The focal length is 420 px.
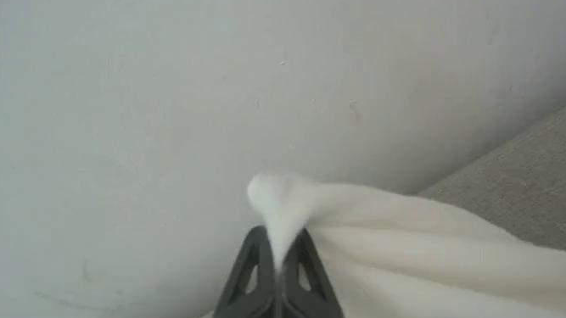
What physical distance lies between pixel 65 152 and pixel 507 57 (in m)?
0.29

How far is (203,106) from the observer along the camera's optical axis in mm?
247

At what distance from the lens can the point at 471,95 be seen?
0.30 m

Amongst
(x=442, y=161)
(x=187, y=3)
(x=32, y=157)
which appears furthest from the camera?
(x=442, y=161)

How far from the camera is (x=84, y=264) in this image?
1.018 ft

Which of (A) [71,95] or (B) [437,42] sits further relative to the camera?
(B) [437,42]

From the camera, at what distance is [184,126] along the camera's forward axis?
253 millimetres

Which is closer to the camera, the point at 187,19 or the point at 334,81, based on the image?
the point at 187,19

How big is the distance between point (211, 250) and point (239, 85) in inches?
6.07

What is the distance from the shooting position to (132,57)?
0.709 ft

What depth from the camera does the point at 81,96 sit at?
8.77 inches

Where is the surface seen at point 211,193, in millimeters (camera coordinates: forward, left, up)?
(297, 50, -25)

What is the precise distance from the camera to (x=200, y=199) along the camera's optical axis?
0.978 feet

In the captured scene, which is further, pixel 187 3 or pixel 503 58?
pixel 503 58

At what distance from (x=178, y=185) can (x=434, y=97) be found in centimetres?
18.6

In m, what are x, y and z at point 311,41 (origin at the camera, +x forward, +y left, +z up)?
(0.237, -0.016, 0.065)

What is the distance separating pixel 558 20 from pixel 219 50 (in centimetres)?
22.7

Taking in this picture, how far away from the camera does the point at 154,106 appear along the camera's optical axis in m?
0.24

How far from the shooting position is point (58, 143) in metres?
0.24

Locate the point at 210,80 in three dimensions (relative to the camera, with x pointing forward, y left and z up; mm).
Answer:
(237, 40, 43)

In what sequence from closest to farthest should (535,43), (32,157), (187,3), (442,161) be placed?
(187,3) → (32,157) → (535,43) → (442,161)

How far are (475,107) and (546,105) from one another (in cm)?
7.2

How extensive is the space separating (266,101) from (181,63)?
0.183 ft
